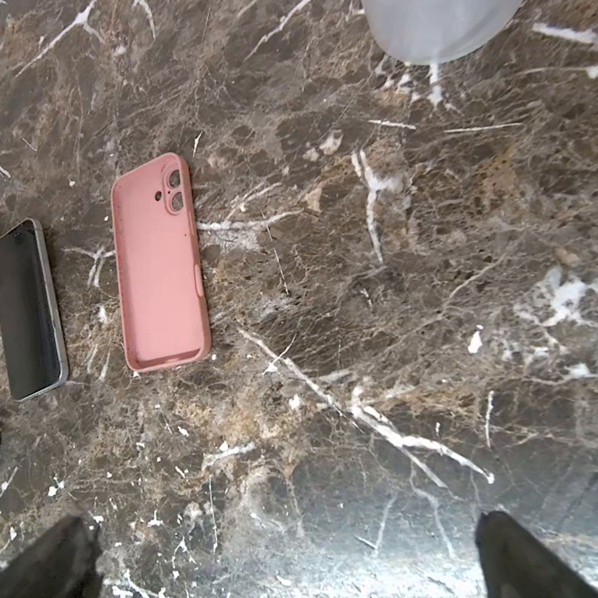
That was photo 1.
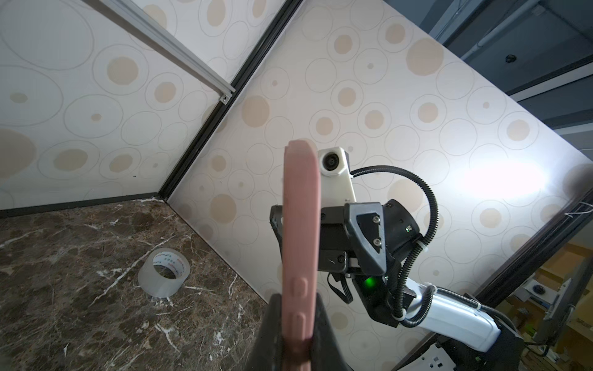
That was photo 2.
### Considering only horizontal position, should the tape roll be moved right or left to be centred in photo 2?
right

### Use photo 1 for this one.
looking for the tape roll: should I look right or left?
right

